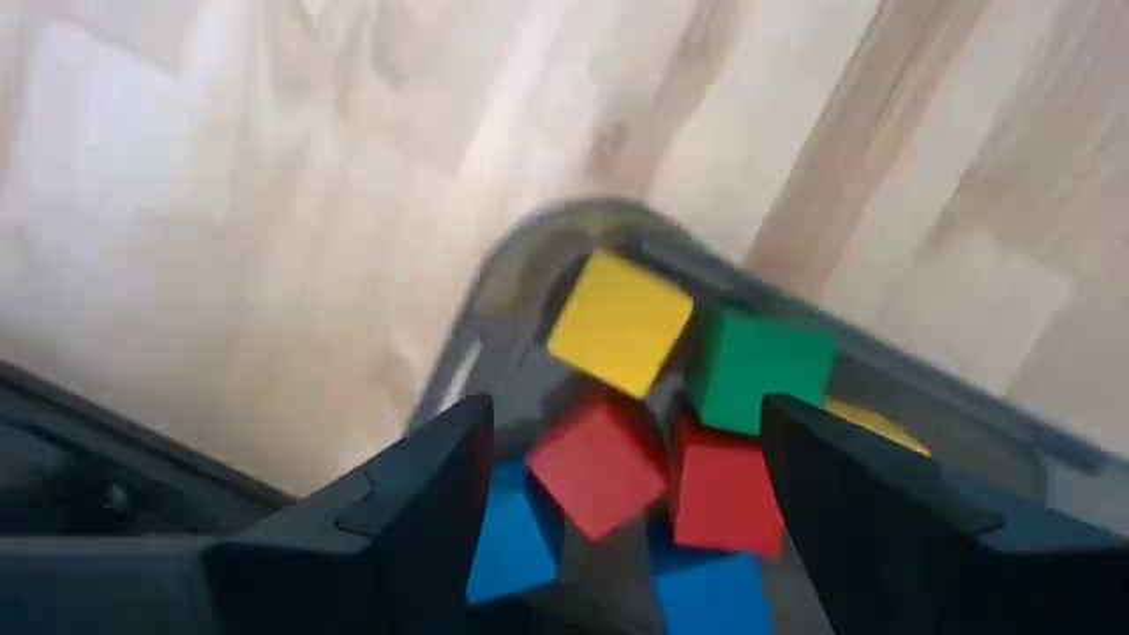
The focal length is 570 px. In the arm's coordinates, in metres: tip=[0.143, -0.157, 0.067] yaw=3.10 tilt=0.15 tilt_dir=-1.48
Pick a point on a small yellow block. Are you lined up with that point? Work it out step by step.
Small yellow block: at (625, 316)
Where the gripper would land: (610, 361)
Error right in the image ≈ 0.003 m
Error up in the image ≈ 0.013 m
Image right, in the arm's axes = (cos(yaw), sin(yaw)) = (cos(3.10), sin(3.10)) = (-0.999, 0.042)
Image up, in the arm's axes = (-sin(yaw), cos(yaw)) = (-0.042, -0.999)
Move = error right · image right + error up · image up = 0.003 · (-0.999, 0.042) + 0.013 · (-0.042, -0.999) = (-0.004, -0.013) m
New position = tip + move = (0.143, -0.157) + (-0.004, -0.013) = (0.139, -0.170) m
Distance to move = √((-0.004)² + (-0.013)²) = 0.014 m
Lined up (within 0.02 m)? 0.014 < 0.02, so yes
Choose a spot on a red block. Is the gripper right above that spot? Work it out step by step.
Red block: at (597, 464)
Where the gripper would land: (610, 361)
Error right in the image ≈ -0.003 m
Error up in the image ≈ -0.030 m
Image right, in the arm's axes = (cos(yaw), sin(yaw)) = (cos(3.10), sin(3.10)) = (-0.999, 0.042)
Image up, in the arm's axes = (-sin(yaw), cos(yaw)) = (-0.042, -0.999)
Move = error right · image right + error up · image up = -0.003 · (-0.999, 0.042) + (-0.030) · (-0.042, -0.999) = (0.004, 0.030) m
New position = tip + move = (0.143, -0.157) + (0.004, 0.030) = (0.147, -0.127) m
Distance to move = √(0.004² + 0.030²) = 0.030 m
Lined up (within 0.02 m)? 0.030 ≥ 0.02, so no
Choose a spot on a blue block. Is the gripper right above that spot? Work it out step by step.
Blue block: at (711, 597)
Where the gripper would land: (610, 361)
Error right in the image ≈ 0.030 m
Error up in the image ≈ -0.069 m
Image right, in the arm's axes = (cos(yaw), sin(yaw)) = (cos(3.10), sin(3.10)) = (-0.999, 0.042)
Image up, in the arm's axes = (-sin(yaw), cos(yaw)) = (-0.042, -0.999)
Move = error right · image right + error up · image up = 0.030 · (-0.999, 0.042) + (-0.069) · (-0.042, -0.999) = (-0.027, 0.070) m
New position = tip + move = (0.143, -0.157) + (-0.027, 0.070) = (0.116, -0.087) m
Distance to move = √((-0.027)² + 0.070²) = 0.075 m
Lined up (within 0.02 m)? 0.075 ≥ 0.02, so no
